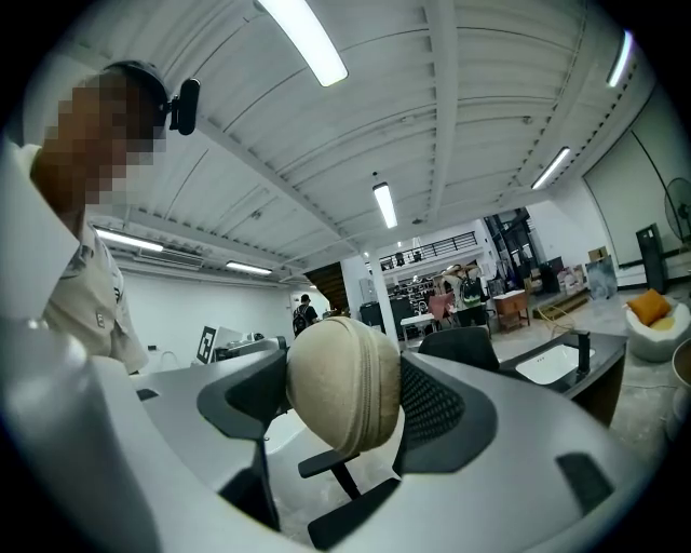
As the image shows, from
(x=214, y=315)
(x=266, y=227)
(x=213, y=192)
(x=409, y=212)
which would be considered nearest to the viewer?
(x=213, y=192)

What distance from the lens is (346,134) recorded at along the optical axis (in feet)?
4.52

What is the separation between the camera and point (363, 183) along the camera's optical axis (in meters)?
2.17

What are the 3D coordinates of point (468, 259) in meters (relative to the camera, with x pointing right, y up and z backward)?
(5.644, 0.688, -6.452)

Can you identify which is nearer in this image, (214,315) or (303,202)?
(303,202)

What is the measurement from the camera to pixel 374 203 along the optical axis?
2719 millimetres

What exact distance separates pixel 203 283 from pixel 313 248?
306.1 centimetres

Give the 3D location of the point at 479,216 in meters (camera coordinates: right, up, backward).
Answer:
(3.280, 1.414, -3.186)

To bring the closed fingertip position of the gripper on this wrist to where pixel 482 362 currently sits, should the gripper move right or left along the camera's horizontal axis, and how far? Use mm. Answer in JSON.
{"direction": "right", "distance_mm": 531}

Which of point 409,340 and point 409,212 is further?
point 409,340

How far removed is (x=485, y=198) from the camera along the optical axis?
9.367 feet

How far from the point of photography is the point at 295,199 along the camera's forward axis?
199.7cm

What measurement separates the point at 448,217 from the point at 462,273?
5.112 ft

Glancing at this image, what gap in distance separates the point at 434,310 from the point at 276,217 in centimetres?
393.3

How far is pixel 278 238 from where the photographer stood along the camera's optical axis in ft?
10.47

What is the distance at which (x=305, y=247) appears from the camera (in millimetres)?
3943

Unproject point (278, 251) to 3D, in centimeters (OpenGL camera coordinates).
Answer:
(-162.0, 57.4, -378.8)

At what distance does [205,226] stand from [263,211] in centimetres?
105.9

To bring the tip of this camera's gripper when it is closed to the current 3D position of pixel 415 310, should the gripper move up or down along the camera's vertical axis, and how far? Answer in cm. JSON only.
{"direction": "down", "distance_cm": 87.2}

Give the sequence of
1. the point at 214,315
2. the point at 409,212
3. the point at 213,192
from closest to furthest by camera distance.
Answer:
the point at 213,192 → the point at 409,212 → the point at 214,315

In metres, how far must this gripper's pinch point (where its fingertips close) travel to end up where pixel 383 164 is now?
2.36

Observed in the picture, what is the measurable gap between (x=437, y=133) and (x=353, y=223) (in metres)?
2.15

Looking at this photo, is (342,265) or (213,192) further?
(342,265)

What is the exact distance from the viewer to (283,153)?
1.45m

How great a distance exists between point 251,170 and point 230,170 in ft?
1.15

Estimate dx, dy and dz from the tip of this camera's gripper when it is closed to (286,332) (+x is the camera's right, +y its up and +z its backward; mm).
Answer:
(-2131, -2059, -5549)

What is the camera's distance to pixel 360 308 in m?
4.39
